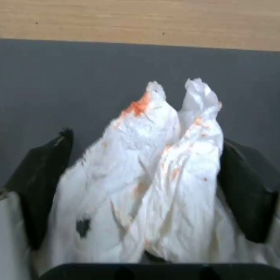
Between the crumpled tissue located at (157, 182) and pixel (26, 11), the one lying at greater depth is pixel (26, 11).
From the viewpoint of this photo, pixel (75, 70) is 6.2 in away.
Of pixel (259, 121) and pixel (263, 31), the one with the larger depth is pixel (263, 31).
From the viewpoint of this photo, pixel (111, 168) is 3.7 in away.
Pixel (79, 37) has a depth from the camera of 7.6 in.
